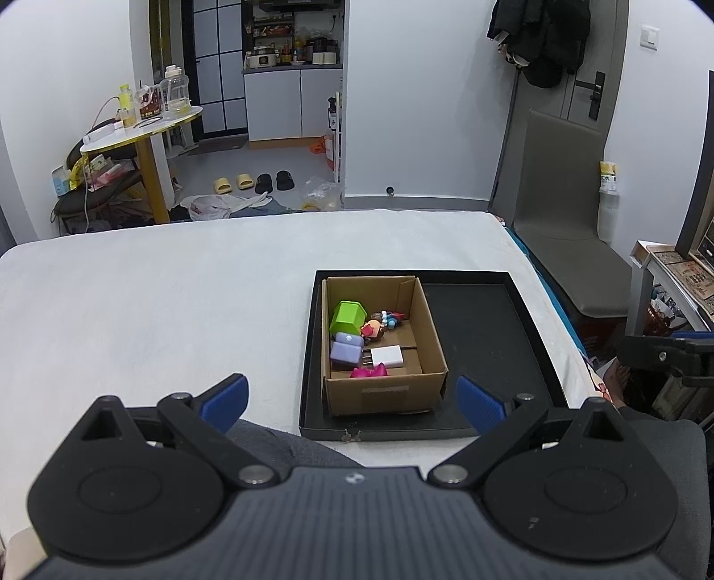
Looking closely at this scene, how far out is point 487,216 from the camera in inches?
36.52

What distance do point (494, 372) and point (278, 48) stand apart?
3.169 meters

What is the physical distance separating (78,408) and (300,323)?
462 mm

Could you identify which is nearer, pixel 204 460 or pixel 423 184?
pixel 204 460

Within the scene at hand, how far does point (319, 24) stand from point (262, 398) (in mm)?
3293

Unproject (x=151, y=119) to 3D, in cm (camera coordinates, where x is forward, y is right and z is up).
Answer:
(108.2, -87.0, 76.3)

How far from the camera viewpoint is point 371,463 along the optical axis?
1.335 ft

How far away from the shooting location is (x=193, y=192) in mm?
2058

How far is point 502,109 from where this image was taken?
1.519 meters

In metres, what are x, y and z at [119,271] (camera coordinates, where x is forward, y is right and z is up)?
(0.705, -0.607, 0.067)

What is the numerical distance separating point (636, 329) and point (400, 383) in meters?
0.636

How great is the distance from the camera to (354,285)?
1.794ft

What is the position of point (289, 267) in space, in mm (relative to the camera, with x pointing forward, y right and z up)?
(725, -143, 65)

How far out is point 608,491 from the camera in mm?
43

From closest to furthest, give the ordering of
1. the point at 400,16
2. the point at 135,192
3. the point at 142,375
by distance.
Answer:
the point at 142,375 → the point at 400,16 → the point at 135,192

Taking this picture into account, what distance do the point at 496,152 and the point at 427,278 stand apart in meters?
1.475

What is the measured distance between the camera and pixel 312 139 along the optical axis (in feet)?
8.888

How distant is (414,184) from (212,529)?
6.461ft

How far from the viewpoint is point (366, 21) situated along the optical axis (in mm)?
1201

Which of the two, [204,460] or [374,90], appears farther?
[374,90]

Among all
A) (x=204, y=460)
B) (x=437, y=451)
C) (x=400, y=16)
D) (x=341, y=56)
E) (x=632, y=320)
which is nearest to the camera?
(x=204, y=460)

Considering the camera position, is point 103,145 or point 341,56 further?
point 341,56

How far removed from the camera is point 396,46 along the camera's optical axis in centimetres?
129.6
